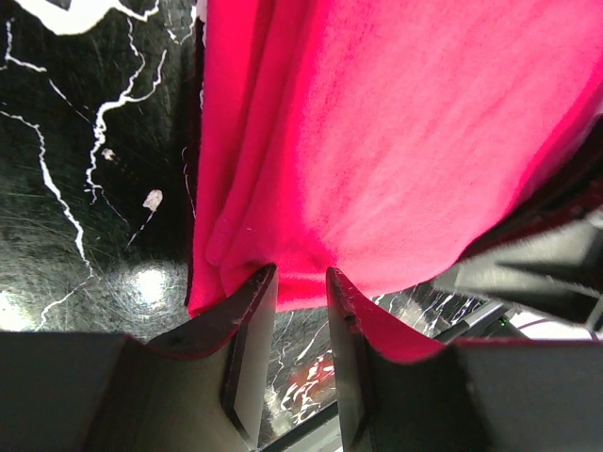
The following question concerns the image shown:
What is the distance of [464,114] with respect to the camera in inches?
4.99

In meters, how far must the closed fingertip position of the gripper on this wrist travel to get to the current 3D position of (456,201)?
0.08

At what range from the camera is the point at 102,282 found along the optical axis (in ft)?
0.36

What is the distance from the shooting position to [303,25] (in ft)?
0.28

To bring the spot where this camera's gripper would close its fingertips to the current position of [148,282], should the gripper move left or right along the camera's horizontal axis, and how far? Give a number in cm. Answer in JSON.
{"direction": "left", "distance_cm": 4.9}

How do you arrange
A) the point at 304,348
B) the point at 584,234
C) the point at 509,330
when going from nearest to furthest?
the point at 584,234 < the point at 304,348 < the point at 509,330

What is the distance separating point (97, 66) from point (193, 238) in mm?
59

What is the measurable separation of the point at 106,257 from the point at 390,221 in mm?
102

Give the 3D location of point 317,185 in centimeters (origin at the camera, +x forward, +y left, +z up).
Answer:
(11.6, -0.5, 1.4)

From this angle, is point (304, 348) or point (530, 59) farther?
point (304, 348)

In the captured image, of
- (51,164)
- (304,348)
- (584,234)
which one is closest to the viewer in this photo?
(51,164)

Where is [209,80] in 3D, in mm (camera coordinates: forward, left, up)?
(90, 23, 37)

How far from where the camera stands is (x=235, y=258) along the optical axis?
125mm

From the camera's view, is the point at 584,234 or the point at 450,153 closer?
the point at 450,153

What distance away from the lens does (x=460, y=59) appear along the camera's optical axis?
0.362ft

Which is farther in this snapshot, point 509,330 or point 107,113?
point 509,330

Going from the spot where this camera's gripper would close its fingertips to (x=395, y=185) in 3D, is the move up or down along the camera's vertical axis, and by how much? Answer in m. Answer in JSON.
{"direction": "up", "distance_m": 0.035}

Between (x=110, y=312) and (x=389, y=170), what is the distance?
105mm

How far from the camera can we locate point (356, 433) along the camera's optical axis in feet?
0.24

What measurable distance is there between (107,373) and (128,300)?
9.8cm

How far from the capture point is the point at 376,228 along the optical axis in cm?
14.7

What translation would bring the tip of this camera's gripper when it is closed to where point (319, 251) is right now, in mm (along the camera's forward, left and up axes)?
(-8, -8, 11)

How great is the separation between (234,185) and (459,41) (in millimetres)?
78

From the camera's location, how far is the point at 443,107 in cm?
12.0

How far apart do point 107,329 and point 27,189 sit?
0.191ft

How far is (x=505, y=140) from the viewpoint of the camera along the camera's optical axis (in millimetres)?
149

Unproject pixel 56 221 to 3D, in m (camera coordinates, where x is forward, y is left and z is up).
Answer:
(0.092, 0.062, 0.002)
